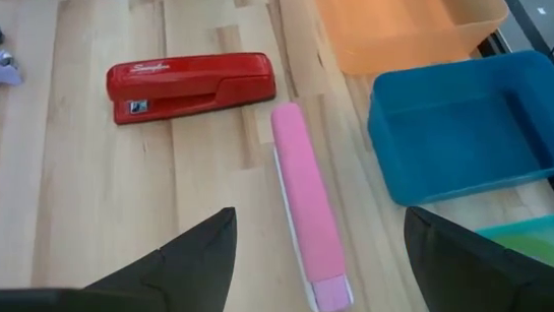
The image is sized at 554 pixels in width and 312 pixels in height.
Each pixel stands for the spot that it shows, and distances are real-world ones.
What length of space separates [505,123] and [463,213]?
121 millimetres

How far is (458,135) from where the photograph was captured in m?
0.356

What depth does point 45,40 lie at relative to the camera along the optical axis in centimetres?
43.3

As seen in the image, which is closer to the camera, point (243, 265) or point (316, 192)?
point (316, 192)

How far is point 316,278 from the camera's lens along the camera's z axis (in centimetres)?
25.9

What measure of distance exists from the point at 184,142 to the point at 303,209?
167 mm

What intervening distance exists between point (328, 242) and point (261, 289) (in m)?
0.086

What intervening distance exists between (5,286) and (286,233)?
0.864 feet

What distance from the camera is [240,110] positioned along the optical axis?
0.381m

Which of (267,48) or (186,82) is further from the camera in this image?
(267,48)

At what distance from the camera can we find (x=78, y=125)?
0.379 meters

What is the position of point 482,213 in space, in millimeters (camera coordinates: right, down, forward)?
(210, 59, 322)

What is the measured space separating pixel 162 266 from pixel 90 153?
1.143 ft

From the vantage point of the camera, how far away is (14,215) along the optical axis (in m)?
0.339

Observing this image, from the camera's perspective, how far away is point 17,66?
1.340 ft

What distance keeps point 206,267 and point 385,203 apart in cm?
28.6

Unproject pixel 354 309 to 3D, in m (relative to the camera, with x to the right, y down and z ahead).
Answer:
(0.070, 0.140, 0.292)

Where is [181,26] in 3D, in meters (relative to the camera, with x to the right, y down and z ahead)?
(-0.123, -0.167, 0.436)

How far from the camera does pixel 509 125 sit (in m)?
0.354

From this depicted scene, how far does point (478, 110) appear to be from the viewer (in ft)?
1.196

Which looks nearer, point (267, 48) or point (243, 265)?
point (243, 265)

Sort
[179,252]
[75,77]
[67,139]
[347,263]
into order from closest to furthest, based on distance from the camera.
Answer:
[179,252] → [347,263] → [67,139] → [75,77]

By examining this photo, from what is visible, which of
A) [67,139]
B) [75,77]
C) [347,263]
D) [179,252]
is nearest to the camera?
[179,252]
